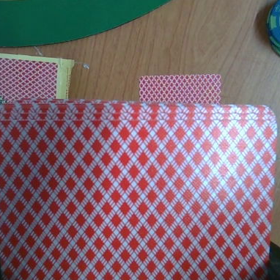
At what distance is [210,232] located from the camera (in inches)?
2.53

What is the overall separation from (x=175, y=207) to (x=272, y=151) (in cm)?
2.5

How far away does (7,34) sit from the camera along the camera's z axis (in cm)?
22.5

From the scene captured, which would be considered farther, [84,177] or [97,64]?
[97,64]

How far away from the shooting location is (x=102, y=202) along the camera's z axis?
6.2 centimetres

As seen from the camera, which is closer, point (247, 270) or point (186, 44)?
point (247, 270)

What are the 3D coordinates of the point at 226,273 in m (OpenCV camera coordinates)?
(0.020, 0.030, 0.066)

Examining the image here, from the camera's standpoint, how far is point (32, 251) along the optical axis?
62 millimetres

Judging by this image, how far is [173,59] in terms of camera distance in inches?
8.67

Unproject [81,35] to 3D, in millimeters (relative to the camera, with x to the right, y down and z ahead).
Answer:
(-45, -81, 221)

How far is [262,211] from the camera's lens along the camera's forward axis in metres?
0.065

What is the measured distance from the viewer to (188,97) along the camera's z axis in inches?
8.84

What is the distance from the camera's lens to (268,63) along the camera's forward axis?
0.216 meters

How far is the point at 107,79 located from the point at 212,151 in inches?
6.95

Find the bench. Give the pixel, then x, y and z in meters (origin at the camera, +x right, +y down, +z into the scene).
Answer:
(232, 45), at (0.069, -0.071, 0.215)

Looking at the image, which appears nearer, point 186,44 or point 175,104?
point 175,104

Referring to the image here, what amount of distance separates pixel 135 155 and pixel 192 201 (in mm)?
16

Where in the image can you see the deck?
[133,213]

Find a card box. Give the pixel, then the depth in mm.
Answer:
[4, 89], 214 mm

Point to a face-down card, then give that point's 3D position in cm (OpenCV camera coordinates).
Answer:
[180, 89], at (3.1, -4.0, 22.4)

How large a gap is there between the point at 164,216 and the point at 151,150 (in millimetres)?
15
